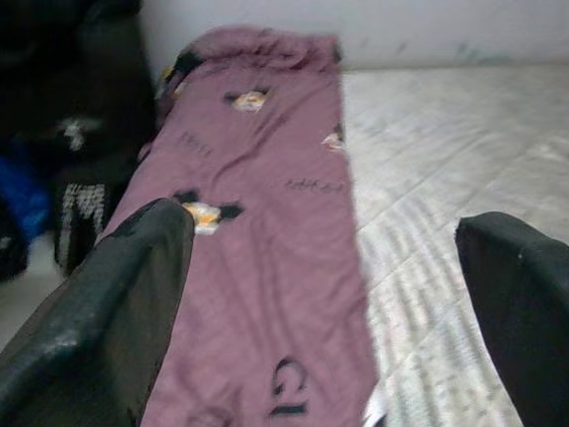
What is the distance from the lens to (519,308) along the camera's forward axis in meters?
0.07

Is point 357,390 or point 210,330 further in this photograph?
point 210,330

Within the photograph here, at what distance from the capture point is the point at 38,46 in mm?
888

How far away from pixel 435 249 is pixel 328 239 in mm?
169

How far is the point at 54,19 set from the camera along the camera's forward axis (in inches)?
33.51

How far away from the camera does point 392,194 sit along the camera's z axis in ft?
2.46

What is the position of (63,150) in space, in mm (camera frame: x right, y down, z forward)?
(-577, -166, 1070)

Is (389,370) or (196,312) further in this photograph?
(196,312)

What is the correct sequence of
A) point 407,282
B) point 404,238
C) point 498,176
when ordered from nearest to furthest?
1. point 407,282
2. point 404,238
3. point 498,176

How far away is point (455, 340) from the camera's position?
0.50 m

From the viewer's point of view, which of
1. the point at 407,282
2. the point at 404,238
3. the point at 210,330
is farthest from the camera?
the point at 404,238

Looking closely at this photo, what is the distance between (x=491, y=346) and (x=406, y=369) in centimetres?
43.0

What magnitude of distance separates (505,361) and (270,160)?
0.76 metres

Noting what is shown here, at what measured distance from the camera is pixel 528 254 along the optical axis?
0.239 ft

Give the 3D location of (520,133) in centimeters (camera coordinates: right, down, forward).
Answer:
(53.7, -18.2, 90.1)

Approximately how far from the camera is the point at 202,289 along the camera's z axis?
0.57 meters

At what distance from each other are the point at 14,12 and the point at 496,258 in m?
1.05

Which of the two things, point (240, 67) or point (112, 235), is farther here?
point (240, 67)

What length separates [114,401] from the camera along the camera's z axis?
0.06 metres

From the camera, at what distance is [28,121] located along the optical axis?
101.4 cm

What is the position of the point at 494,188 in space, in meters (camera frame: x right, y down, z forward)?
(0.394, -0.048, 0.747)

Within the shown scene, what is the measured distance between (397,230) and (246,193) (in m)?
0.28

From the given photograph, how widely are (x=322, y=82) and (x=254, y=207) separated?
55.1 centimetres
